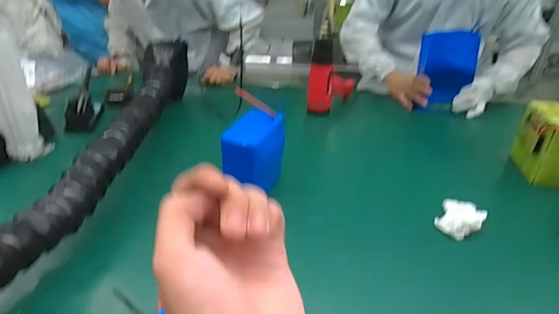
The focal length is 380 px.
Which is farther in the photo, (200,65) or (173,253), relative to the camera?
(200,65)

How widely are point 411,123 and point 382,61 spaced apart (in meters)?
0.224

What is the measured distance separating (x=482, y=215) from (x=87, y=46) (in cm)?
195.2

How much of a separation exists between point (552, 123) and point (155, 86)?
0.940 metres

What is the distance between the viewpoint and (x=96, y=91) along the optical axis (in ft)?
4.224

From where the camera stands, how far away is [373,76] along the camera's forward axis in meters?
1.252

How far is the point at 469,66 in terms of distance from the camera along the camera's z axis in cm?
109.9

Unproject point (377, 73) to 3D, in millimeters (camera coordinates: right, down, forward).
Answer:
(318, -274, 1228)

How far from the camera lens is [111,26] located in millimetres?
1485

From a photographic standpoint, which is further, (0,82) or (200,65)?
(200,65)

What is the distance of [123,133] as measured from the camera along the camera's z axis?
0.754 m

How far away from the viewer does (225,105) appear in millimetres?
1232

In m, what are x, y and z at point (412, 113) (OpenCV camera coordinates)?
(0.432, -0.141, 1.224)

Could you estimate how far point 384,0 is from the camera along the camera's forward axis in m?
1.231

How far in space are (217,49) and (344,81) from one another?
53.0 centimetres

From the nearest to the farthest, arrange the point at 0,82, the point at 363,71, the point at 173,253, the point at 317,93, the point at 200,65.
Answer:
the point at 173,253
the point at 0,82
the point at 317,93
the point at 363,71
the point at 200,65

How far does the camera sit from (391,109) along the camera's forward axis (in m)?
1.264

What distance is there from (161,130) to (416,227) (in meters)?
0.761

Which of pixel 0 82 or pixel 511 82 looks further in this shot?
pixel 511 82

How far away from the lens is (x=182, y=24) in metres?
1.296

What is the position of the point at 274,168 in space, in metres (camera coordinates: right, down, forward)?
(-0.010, 0.025, 0.804)

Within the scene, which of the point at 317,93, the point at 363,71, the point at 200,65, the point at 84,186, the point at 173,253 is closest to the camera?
the point at 173,253

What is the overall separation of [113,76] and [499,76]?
1.299 metres
